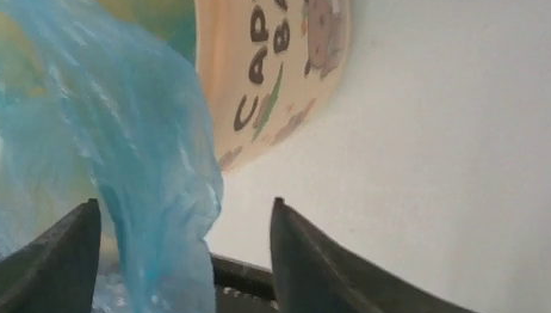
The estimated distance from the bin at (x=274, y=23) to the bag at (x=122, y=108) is 13.3 centimetres.
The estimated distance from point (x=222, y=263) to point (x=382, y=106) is 21.7 centimetres.
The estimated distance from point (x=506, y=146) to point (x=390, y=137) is 7.8 centimetres.
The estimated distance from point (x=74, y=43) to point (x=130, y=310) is 8.0 centimetres.
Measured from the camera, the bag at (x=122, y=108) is 13.9 centimetres away.
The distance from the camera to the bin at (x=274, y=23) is 25.4 centimetres.
